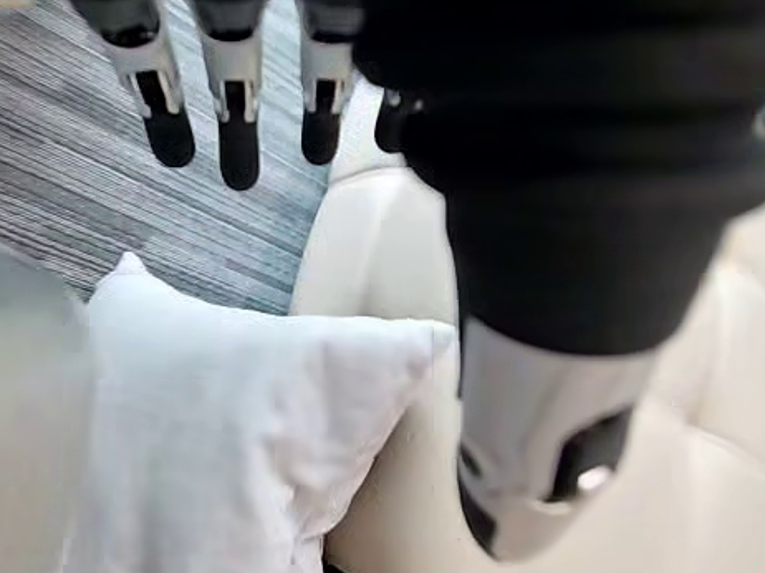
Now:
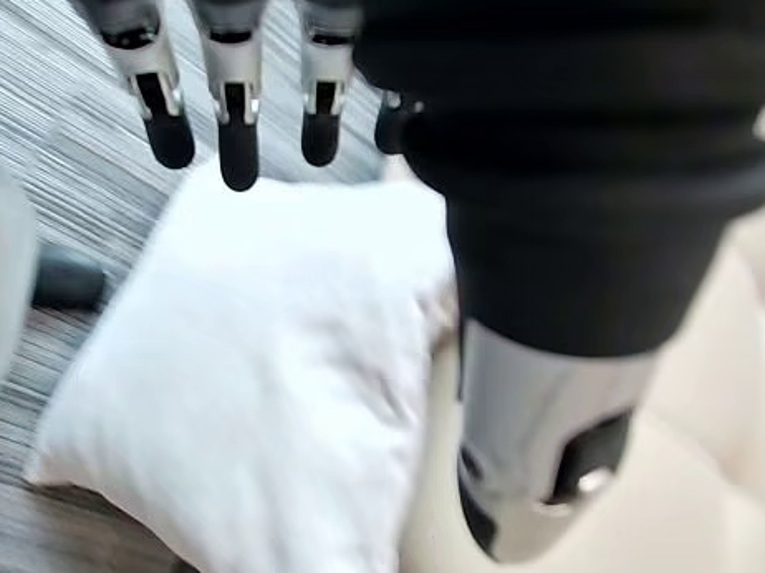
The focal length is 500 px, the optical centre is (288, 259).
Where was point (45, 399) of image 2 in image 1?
hidden
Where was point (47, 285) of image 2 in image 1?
out of view
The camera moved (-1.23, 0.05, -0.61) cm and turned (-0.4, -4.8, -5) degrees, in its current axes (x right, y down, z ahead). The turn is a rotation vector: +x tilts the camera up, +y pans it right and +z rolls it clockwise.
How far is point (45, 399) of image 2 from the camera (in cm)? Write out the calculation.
Same point in image 1: hidden, so can't triangulate
Estimated depth ≈ 54.9 cm
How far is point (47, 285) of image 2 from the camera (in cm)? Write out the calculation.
Same point in image 1: out of view, so can't triangulate
Estimated depth ≈ 53.4 cm
